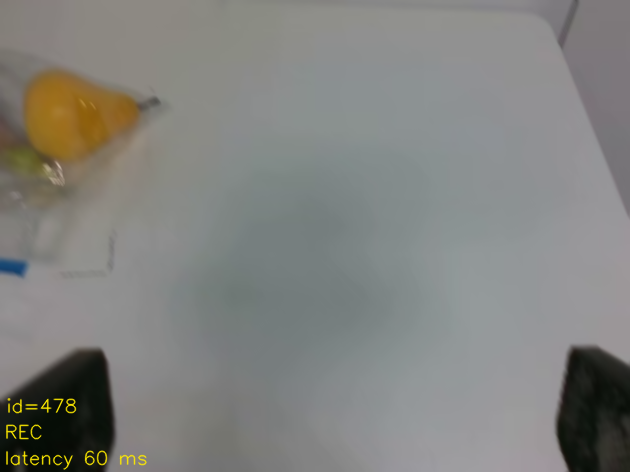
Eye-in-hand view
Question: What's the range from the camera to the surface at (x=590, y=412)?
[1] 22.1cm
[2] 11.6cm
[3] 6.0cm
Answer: [2] 11.6cm

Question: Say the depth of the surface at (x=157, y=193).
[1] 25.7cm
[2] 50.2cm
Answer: [2] 50.2cm

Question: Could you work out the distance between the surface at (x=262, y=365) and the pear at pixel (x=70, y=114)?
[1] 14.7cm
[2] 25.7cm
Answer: [2] 25.7cm

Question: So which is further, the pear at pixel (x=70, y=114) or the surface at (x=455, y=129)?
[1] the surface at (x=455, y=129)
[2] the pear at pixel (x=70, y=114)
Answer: [1] the surface at (x=455, y=129)

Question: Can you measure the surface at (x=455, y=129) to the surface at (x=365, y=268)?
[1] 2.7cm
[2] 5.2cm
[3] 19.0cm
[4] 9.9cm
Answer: [3] 19.0cm

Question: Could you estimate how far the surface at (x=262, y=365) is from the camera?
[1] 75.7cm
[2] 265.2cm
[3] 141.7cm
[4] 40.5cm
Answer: [4] 40.5cm

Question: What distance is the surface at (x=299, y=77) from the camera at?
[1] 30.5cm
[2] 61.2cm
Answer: [2] 61.2cm

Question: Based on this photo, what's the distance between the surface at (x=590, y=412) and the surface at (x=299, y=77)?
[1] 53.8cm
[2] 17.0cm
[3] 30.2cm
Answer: [1] 53.8cm

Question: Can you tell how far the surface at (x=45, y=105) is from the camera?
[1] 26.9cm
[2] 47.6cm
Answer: [2] 47.6cm

